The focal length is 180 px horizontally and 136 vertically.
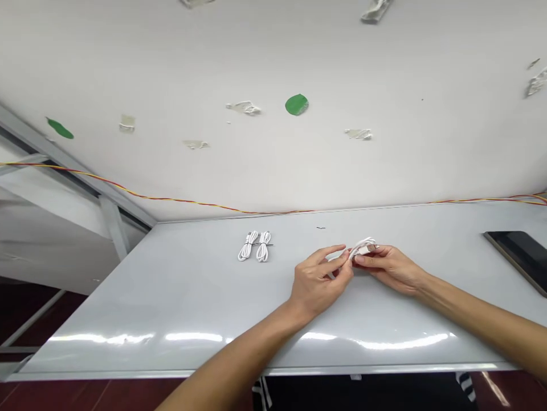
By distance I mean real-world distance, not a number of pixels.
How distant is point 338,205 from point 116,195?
59.6 cm

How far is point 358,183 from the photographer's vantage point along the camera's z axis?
542 millimetres

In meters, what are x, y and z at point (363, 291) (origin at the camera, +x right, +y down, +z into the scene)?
(0.161, 0.203, 0.305)

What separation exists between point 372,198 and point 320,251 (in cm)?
34.9

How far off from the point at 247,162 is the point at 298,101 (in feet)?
1.089

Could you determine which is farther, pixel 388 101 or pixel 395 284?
pixel 388 101

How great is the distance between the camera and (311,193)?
0.564m

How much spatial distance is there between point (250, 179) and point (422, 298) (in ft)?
1.755

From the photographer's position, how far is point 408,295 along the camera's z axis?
0.263 meters

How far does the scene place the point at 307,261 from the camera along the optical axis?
0.946 ft

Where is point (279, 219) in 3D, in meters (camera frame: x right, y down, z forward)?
(0.020, 0.053, 0.522)

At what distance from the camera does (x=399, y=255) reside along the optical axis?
0.281 meters

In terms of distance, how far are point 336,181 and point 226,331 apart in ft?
1.828

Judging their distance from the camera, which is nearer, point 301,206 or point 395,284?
point 395,284

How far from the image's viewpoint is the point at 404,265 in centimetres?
25.8

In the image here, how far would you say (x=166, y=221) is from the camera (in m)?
0.631

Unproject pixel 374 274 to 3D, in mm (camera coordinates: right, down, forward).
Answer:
(184, 168, 307)

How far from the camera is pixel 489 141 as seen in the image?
0.444m

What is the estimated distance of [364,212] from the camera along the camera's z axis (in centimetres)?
46.1

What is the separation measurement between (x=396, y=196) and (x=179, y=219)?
67.3 cm
